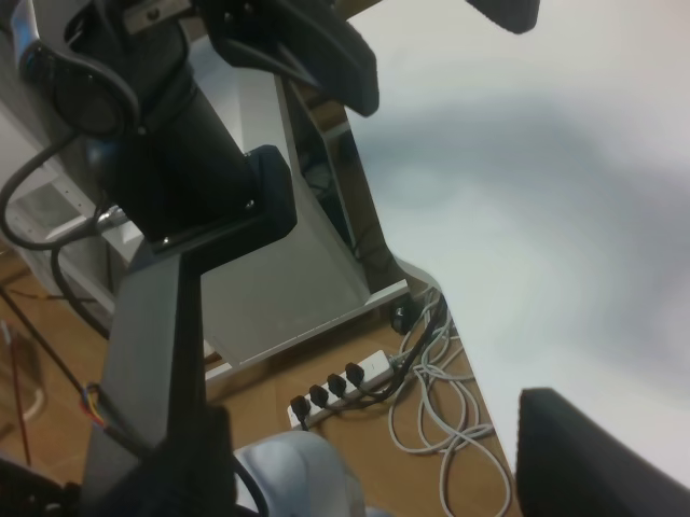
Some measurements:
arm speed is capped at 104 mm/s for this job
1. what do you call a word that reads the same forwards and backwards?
a palindrome
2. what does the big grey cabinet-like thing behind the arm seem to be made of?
it looks like painted metal.
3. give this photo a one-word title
workspace
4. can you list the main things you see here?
robot arm, white tabletop, cables, plugs, metal cabinet
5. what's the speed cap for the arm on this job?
the arm is capped at 104 mm/s.
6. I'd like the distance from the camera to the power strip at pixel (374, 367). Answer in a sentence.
I'd say 1.3 m.
